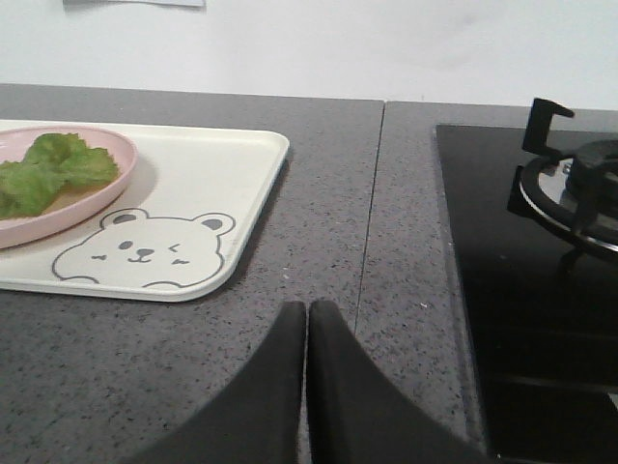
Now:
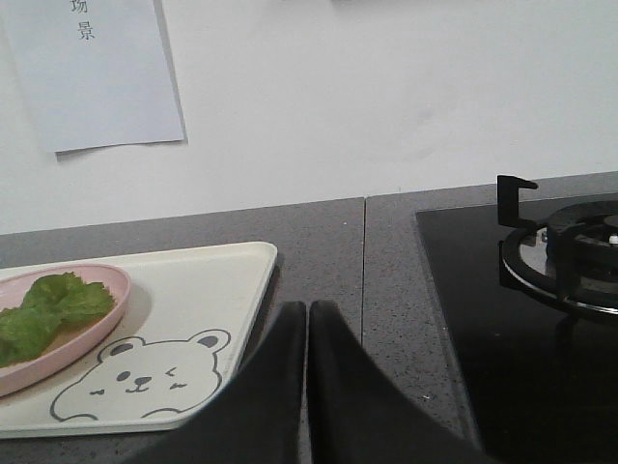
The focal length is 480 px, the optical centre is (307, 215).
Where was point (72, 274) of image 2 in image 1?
[76, 135]
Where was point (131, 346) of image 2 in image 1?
[135, 217]
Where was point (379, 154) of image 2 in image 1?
[408, 55]
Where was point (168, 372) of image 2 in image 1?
[171, 248]
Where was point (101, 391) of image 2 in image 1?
[103, 257]
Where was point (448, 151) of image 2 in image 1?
[482, 62]
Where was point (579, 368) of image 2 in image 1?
[579, 301]
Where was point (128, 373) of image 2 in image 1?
[131, 243]
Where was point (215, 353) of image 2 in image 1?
[219, 236]
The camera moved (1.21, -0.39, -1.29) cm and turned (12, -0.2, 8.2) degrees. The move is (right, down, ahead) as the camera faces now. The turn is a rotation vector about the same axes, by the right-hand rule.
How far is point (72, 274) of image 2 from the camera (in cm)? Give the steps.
Same point in image 1: (76, 135)
Lens distortion: small
With the camera's turn undone = (76, 135) rotated by (-12, 0.2, -8.2) degrees = (78, 269)
Parallax in x = 78 - 72 = 6 px, too small to triangulate
Depth by eye ≈ 47.9 cm
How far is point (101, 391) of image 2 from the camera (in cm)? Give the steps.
Same point in image 1: (103, 257)
Lens distortion: small
With the camera's turn undone = (103, 257) rotated by (-12, 0.2, -8.2) degrees = (111, 392)
Parallax in x = 111 - 101 = 10 px
Pixels from centre = 111 - 307 = -196 px
Depth = (focal length * move right - pixels from centre * move ahead) / parallax = (480 * 1.21 - (-196) * (-1.29)) / 10 = (580.8 - 252.84) / 10 = 327.96 / 10 = 32.8 cm
